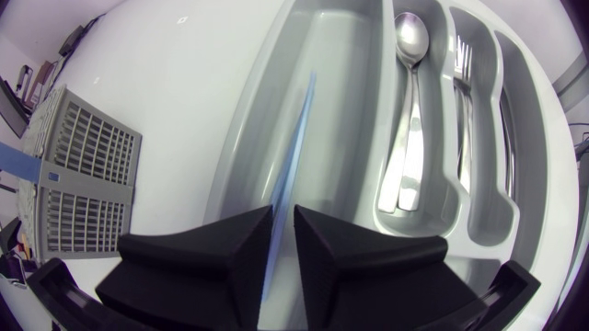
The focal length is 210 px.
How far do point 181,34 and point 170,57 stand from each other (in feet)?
0.154

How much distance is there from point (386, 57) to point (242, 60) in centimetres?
14.7

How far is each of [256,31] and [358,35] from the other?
0.383ft

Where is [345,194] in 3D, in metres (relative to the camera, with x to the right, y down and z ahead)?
(0.042, 0.028, 0.143)

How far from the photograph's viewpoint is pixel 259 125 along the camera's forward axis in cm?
14.1

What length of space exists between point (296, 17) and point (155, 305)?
0.202 metres

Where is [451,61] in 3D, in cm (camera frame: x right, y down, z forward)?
(14.6, -8.3, 12.7)

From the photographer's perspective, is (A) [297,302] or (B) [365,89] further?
(B) [365,89]

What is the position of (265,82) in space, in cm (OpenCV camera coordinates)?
(-1.4, -4.9, 13.4)

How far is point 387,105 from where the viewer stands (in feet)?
0.359

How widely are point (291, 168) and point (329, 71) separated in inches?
3.89

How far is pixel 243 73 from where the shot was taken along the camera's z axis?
0.198 meters

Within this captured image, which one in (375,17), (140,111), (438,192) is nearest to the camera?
(438,192)

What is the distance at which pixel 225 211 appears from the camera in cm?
11.9

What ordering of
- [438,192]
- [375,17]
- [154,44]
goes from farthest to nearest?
1. [154,44]
2. [375,17]
3. [438,192]

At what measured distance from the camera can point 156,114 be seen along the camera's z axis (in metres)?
0.206

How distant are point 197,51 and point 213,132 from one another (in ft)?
0.413

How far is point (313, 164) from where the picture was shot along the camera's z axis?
0.521 feet

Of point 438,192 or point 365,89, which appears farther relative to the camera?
point 365,89

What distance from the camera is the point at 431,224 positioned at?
0.357 ft

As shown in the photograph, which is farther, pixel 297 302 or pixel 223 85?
pixel 223 85

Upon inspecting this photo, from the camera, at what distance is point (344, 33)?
19.1 cm

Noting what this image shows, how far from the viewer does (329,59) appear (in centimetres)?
18.4
